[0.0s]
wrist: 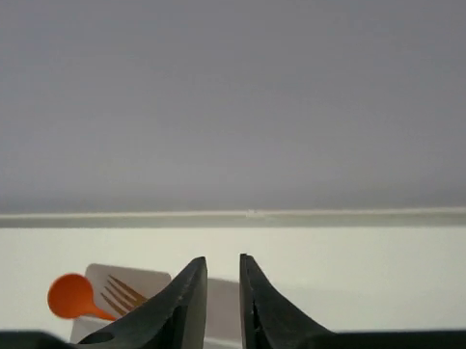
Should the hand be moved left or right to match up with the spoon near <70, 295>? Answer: In the photo, the spoon near <70, 295> is found to the left of the gripper.
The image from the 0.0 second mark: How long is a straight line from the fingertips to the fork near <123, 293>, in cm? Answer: The Euclidean distance from the gripper fingertips to the fork near <123, 293> is 23.3 centimeters.
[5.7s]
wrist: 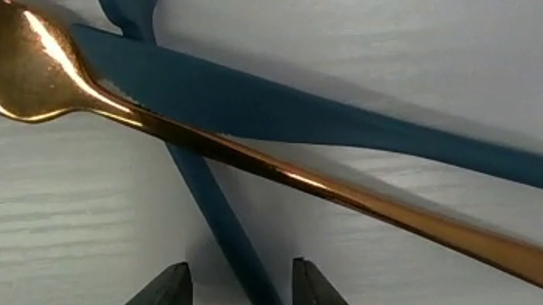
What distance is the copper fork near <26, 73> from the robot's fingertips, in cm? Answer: The gap between the jaw tips and the copper fork near <26, 73> is about 6.6 centimeters.
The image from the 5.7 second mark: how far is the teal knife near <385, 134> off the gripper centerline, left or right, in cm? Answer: Taken left-right from the claw, the teal knife near <385, 134> is located 3.3 centimeters to the right.
